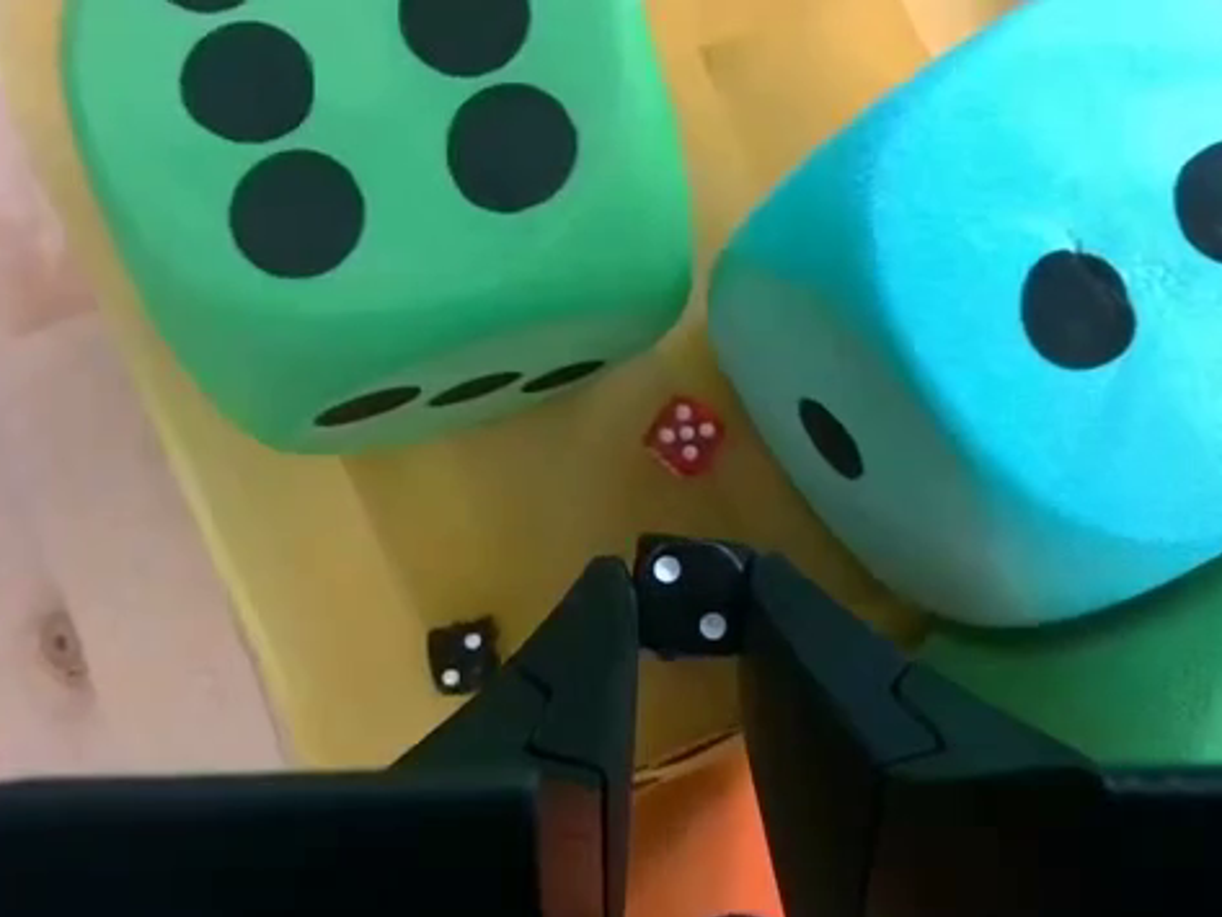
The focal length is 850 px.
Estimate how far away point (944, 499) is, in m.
0.122
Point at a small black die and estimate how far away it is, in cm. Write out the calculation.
Location: (688, 600)
Opposite edges: (684, 656), (695, 538)
Size in pixels = √((695 - 684)² + (656 - 538)²) = 119 px
Physical size ≈ 1.4 cm
Depth = focal length × physical size / size in pixels = 850 × 1.4 / 119 = 10.0 cm
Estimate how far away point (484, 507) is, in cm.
18.7
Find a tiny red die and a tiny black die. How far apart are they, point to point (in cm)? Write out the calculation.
Tiny red die: at (685, 437), depth ≈ 18.9 cm
Tiny black die: at (466, 657), depth ≈ 18.1 cm
Offset across the image ≈ 6.7 cm
Depth offset = 18.9 - 18.1 = 0.8 cm
Total distance = √(offset across the image² + depth offset²) = √(6.7² + 0.8²) = 6.7 cm
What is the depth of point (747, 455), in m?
0.192
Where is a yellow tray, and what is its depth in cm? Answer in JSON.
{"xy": [548, 504], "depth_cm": 18.8}
